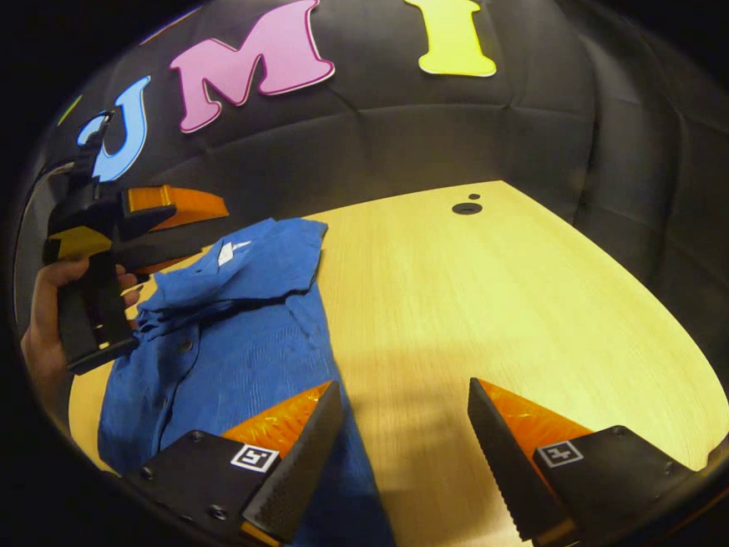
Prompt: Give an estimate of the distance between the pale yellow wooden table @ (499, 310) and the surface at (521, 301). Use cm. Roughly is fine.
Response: 3

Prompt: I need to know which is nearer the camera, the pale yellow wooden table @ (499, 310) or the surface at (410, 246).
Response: pale yellow wooden table @ (499, 310)

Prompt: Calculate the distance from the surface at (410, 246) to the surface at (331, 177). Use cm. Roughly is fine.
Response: 29

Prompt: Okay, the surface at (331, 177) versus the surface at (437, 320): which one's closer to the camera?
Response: surface at (437, 320)

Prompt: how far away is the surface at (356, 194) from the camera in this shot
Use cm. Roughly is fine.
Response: 58

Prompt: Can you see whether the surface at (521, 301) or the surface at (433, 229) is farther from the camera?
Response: surface at (433, 229)

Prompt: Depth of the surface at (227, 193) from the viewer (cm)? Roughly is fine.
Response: 55

